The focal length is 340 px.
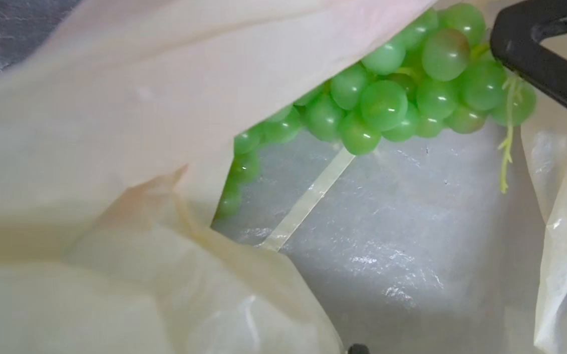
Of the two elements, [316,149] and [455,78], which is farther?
[316,149]

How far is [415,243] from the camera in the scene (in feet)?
0.610

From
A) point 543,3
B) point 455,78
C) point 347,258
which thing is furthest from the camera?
point 347,258

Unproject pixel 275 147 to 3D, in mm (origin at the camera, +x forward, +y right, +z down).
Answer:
(184, -2, -15)

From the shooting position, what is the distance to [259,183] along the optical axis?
178 mm

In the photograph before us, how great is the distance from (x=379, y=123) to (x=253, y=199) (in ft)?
0.250

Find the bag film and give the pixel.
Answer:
(128, 102)

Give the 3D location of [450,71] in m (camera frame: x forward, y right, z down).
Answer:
(0.116, 0.062, -0.037)

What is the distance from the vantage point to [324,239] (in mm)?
177

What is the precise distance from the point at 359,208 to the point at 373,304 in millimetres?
49

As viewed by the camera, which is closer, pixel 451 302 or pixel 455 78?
pixel 455 78

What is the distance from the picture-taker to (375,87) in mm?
128

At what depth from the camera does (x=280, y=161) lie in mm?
183

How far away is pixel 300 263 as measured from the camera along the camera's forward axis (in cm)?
17.2

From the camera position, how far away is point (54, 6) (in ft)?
0.597

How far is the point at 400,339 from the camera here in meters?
0.172

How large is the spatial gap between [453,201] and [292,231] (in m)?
0.105

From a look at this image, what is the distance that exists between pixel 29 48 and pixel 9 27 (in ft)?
0.038
